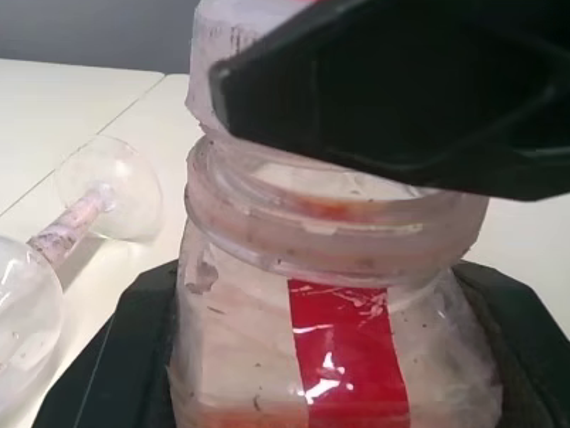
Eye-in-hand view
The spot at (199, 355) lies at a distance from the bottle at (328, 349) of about 1.5 centimetres.
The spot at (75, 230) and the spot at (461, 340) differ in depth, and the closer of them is the spot at (461, 340).
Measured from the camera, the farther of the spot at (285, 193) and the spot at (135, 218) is the spot at (135, 218).
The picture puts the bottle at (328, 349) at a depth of 6.3 centimetres.
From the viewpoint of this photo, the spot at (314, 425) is 6.0 centimetres away.
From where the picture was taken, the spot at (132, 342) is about 6.7 centimetres away.
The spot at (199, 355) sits 6.4 centimetres from the camera.
